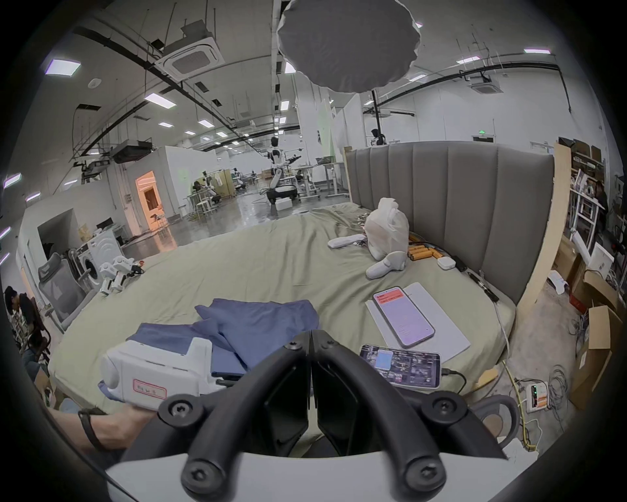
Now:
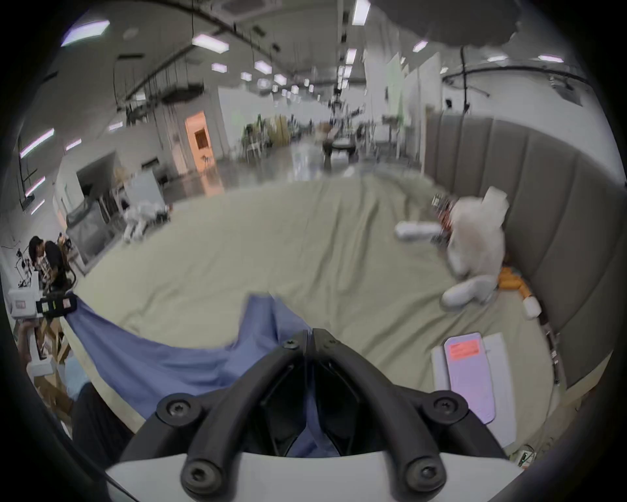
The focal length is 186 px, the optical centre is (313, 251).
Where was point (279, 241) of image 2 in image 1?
[246, 268]
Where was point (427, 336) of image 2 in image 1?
[359, 296]
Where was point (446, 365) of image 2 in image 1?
[380, 309]
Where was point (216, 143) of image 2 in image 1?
[166, 202]
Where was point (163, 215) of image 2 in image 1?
[137, 267]
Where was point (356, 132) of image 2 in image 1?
[295, 176]
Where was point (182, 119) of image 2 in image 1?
[132, 179]
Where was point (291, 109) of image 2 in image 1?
[233, 163]
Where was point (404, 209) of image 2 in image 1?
[335, 230]
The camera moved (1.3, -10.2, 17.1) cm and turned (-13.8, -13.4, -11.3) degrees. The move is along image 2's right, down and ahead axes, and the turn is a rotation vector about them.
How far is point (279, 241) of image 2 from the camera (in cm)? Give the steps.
Match in image 1: (246, 268)
Lens distortion: small
With the camera's turn undone = (246, 268) rotated by (13.8, 13.4, 11.3) degrees = (294, 215)
Disparity in y = 215 − 241 = -26 px
Pixels from centre = 215 − 251 = -36 px
Depth = (focal length × move down − pixels from centre × move ahead) ÷ disparity = (186 × (-10.2) − (-36) × 17.1) ÷ (-26) = (-1897.2 − (-615.6)) ÷ (-26) = -1281.6 ÷ (-26) = 49.3 cm
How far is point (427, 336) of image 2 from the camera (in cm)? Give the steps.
Match in image 1: (359, 296)
Lens distortion: too large to triangulate
Estimated depth ≈ 24.6 cm
